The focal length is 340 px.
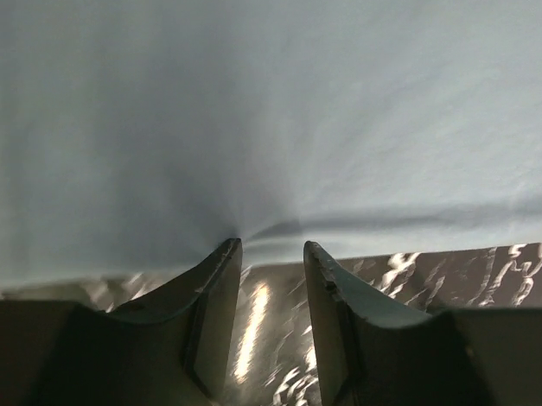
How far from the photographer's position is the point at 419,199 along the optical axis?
189mm

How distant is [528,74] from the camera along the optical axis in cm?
17.8

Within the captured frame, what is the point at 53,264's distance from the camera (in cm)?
12.5

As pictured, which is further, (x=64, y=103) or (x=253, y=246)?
(x=253, y=246)

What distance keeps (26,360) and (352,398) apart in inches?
2.40

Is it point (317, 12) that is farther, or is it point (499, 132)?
point (499, 132)

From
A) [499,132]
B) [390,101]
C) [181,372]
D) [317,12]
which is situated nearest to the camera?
[181,372]

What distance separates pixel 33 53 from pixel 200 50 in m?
0.048

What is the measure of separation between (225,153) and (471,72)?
127 millimetres

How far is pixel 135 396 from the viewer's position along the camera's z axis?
0.172 ft

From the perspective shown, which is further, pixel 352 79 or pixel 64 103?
pixel 352 79

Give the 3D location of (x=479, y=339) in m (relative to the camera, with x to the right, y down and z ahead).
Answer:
(0.020, 0.013, 0.032)

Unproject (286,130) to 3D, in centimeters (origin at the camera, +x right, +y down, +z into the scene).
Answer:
(0.6, -2.9, 13.8)

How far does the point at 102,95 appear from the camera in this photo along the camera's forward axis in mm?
107

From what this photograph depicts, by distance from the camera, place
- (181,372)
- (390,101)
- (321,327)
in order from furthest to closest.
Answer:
(390,101)
(321,327)
(181,372)

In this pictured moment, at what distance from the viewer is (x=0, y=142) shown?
10.2 centimetres

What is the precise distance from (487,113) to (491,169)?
0.040 m

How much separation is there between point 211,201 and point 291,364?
0.433ft

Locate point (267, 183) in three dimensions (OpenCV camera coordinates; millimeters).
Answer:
(-1, -8, 146)

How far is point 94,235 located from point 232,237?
55 millimetres

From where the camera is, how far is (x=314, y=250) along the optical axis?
13.1 centimetres

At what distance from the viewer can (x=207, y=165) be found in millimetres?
131

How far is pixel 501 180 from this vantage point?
0.211m
